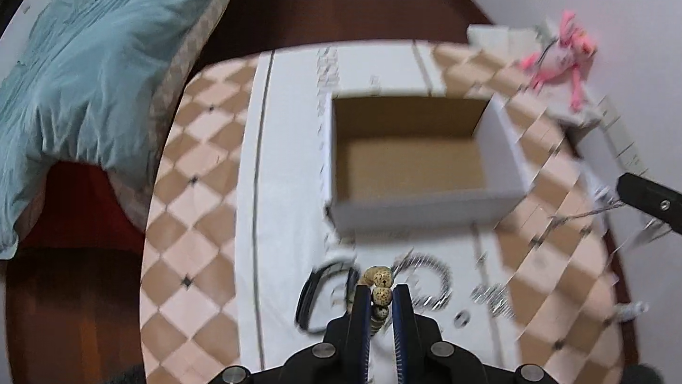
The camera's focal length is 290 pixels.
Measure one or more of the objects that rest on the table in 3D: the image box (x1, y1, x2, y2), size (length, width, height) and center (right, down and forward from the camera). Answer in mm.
- white cardboard box: [324, 95, 531, 233], [183, 131, 68], [79, -33, 278] mm

